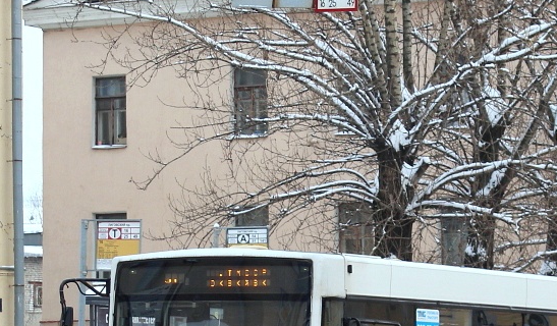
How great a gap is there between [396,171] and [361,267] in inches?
317

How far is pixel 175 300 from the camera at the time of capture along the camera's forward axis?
587 inches

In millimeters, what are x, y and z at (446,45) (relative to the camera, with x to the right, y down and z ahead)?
(2327, -1630, 23487)

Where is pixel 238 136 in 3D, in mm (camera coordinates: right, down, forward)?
(-610, -415, 26284)

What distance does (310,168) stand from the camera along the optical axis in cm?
2477

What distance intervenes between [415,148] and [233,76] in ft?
48.4

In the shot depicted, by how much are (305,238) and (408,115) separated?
15.9 metres

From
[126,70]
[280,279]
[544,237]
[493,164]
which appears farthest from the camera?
[126,70]

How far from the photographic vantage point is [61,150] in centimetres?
4616

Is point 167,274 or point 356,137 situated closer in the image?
point 167,274

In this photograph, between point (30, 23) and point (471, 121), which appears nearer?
point (471, 121)

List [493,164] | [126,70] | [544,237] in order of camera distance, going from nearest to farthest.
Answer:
[493,164]
[544,237]
[126,70]

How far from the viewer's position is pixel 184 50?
77.8 feet

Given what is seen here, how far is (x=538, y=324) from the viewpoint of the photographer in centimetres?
1737

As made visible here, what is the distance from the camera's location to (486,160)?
962 inches

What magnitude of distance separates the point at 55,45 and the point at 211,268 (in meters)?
32.4

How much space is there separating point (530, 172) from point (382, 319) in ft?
28.7

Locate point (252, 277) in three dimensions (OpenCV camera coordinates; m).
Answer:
(-0.23, 0.99, 14.61)

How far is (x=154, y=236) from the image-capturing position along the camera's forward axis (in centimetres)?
4495

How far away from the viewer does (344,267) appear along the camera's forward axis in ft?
48.3

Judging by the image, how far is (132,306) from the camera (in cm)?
1518

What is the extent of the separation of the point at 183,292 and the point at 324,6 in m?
7.73

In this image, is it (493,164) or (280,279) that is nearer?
(280,279)
